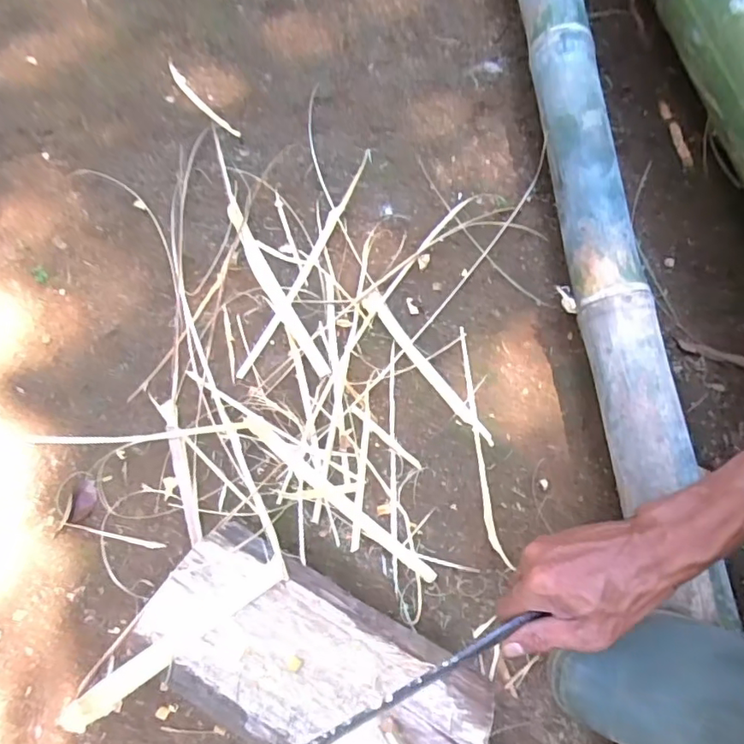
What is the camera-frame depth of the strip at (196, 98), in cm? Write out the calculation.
Edges: (168, 65), (239, 138)
Real size across the line of sight ~ 14.9 cm
Size in pixels = sqrt((239 - 168)**2 + (138 - 65)**2) = 102 px
Focal length ~ 560 px
Distance from the camera = focal length * real size / size in pixels = 560 * 14.9 / 102 = 81.8 cm
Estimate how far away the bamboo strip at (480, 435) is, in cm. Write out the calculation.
Edges: (460, 329), (508, 569)
Real size across the line of sight ~ 27.2 cm
Size in pixels = sqrt((508 - 460)**2 + (569 - 329)**2) = 245 px
Distance from the camera = focal length * real size / size in pixels = 560 * 27.2 / 245 = 62.2 cm
